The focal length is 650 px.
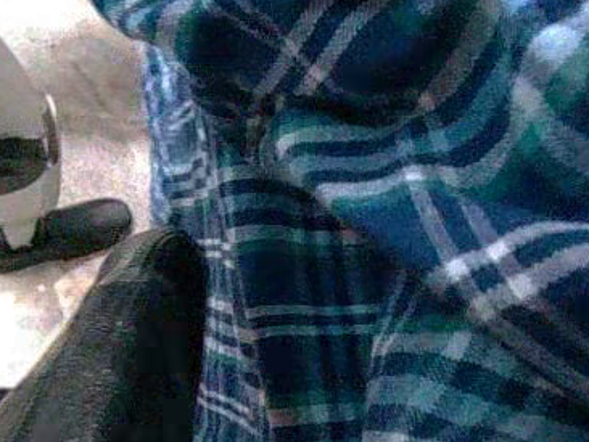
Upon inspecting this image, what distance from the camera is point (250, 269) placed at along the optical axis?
3.50 inches

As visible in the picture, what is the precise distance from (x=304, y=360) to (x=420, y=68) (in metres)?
0.04

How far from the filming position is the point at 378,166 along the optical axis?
6.8 cm

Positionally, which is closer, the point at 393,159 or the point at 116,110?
the point at 393,159

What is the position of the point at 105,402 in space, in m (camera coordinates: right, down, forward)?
(-0.018, 0.017, 0.061)

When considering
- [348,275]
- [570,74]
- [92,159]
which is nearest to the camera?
[570,74]

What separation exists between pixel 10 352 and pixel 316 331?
76.4cm

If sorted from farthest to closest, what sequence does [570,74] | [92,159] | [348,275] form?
[92,159]
[348,275]
[570,74]

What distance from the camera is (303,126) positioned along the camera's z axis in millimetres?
74

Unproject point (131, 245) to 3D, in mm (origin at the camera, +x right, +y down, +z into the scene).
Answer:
(-22, 3, 89)

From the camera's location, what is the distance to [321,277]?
0.09 meters

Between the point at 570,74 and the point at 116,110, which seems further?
the point at 116,110

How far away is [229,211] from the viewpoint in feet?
0.29

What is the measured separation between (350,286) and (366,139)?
0.070ft

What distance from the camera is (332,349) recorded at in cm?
8.6

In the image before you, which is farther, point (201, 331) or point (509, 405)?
point (201, 331)

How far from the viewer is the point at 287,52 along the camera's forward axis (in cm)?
7.2

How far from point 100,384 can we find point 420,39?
0.05 m

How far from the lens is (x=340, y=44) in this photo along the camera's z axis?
0.07 metres

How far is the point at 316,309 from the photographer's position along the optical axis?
0.284ft

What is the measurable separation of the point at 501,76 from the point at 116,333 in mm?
47

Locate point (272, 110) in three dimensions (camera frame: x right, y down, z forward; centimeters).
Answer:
(-0.3, -1.3, 7.8)
